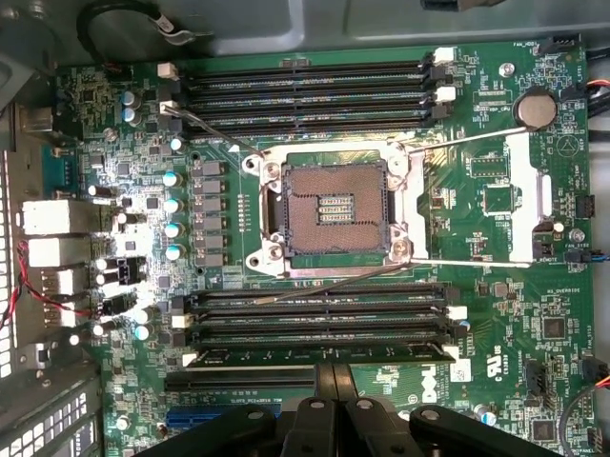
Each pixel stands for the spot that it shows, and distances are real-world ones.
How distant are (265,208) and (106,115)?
111 mm

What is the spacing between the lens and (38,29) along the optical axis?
172 millimetres

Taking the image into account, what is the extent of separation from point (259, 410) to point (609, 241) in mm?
222

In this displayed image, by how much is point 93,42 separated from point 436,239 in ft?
0.693

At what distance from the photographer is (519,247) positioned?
0.165m

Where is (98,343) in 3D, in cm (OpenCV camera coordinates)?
(-12.3, 6.6, 22.2)

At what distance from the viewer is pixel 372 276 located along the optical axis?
0.700 ft

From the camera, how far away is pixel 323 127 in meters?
0.212

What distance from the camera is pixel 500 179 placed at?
211mm

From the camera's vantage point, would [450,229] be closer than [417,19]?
No

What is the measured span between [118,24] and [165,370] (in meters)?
0.189

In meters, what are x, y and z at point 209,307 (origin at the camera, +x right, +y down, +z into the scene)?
(-0.055, 0.043, 0.218)

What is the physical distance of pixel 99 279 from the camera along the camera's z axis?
0.209 m

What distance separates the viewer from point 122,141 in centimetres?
22.0

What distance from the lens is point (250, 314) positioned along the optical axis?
0.216 m

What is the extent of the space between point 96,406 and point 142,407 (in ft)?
0.085

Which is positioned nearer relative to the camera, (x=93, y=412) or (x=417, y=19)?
(x=417, y=19)

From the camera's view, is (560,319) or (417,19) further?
(560,319)

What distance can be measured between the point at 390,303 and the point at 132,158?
6.75 inches

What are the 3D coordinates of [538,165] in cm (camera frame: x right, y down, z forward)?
(13.2, -3.8, 20.9)

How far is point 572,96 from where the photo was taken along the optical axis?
0.679 feet
